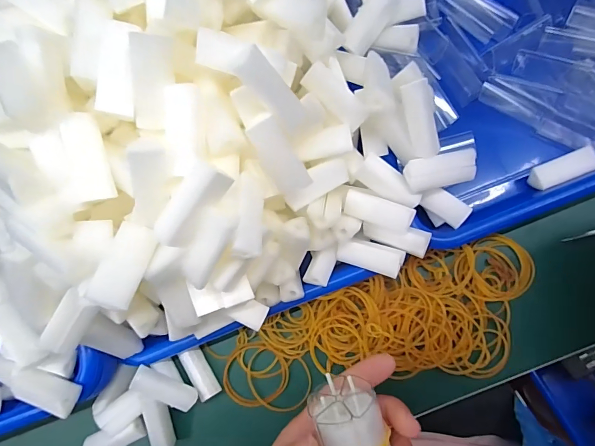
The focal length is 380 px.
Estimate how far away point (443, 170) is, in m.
0.24
